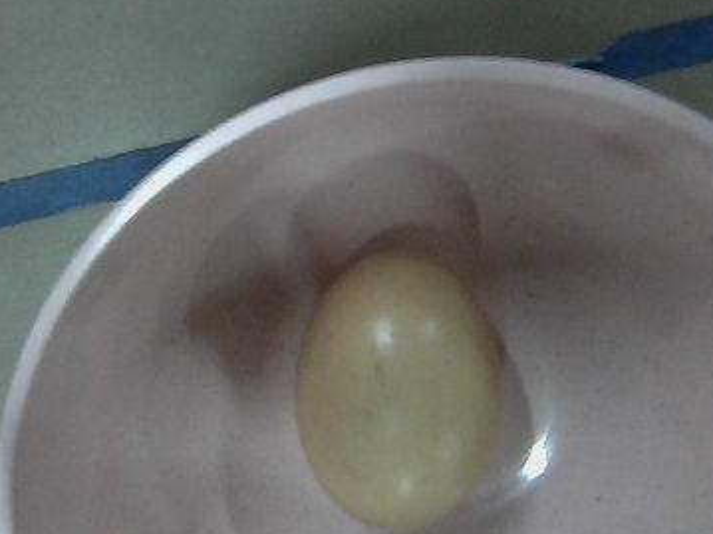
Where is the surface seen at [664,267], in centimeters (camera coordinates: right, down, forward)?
(6.1, 0.0, 18.4)

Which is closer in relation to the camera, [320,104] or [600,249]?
[320,104]

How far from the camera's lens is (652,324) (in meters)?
0.20

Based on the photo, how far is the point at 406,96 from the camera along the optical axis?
14.7cm

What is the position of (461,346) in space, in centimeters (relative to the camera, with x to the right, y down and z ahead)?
(2.1, 1.6, 18.1)

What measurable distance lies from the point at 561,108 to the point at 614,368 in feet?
0.26

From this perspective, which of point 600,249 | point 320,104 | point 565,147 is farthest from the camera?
point 600,249

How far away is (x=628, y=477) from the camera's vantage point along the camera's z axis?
0.21 meters

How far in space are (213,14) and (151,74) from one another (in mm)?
19

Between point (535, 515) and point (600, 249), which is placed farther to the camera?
point (535, 515)

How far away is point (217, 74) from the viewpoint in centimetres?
20.1

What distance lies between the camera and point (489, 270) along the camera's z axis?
0.670 ft

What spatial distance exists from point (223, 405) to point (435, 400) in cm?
5.3

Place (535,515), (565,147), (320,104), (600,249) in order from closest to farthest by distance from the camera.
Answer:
(320,104), (565,147), (600,249), (535,515)

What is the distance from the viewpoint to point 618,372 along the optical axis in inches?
8.06

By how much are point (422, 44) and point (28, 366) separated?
0.11 m

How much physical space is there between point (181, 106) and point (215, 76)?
0.01 metres

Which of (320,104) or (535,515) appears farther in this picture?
(535,515)

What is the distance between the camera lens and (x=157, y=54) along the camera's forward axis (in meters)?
0.20

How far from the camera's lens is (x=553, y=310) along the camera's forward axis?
0.21m

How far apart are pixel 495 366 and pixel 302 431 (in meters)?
0.04

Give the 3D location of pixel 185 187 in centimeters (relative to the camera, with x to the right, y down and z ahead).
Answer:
(-2.7, -1.3, 14.6)

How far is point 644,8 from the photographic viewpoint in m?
0.20
